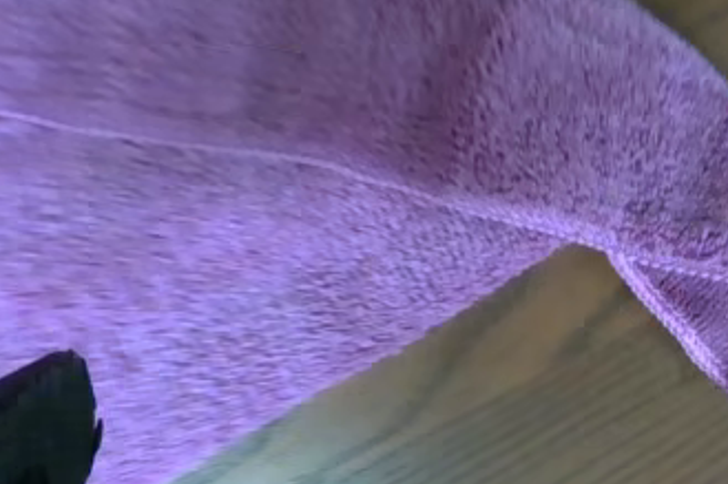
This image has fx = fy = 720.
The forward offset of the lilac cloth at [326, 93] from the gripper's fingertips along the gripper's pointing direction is 7 centimeters.
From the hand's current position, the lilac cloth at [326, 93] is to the left.
